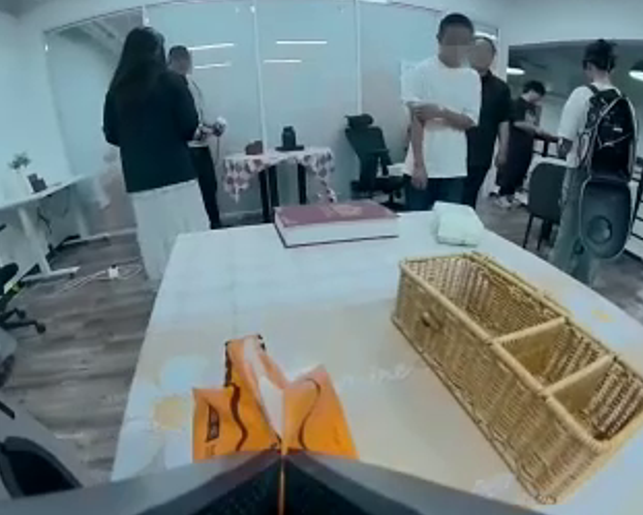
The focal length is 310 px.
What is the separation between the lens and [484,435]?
26.1cm

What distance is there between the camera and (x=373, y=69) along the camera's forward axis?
3451 millimetres

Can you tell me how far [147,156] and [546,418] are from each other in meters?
1.77

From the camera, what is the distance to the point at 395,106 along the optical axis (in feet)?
12.02

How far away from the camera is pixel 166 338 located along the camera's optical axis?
38.8 cm

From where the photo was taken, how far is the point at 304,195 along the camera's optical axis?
127.81 inches

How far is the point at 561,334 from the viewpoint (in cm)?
29.6

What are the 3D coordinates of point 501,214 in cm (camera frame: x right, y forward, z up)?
(219.9, 363.2, 56.7)

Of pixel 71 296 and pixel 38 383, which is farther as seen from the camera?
pixel 71 296

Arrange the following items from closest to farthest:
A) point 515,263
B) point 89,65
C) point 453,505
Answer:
point 453,505 < point 515,263 < point 89,65

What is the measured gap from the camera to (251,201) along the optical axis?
329.8cm

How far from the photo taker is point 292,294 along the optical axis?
0.50m

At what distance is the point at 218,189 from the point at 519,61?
4.46 meters

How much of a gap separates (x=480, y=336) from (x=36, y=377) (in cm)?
195.2

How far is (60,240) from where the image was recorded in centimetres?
277.3

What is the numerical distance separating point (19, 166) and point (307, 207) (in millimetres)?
2913

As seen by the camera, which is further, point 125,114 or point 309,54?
point 309,54

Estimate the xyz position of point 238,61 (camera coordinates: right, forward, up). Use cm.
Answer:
(-81.8, 299.9, 208.4)

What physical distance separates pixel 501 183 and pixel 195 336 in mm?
4357

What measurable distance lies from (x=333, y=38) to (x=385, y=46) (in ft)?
2.09

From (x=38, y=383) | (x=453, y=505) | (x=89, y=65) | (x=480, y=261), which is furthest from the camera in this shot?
(x=89, y=65)

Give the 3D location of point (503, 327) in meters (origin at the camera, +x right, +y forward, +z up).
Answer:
(0.243, 0.382, -0.087)
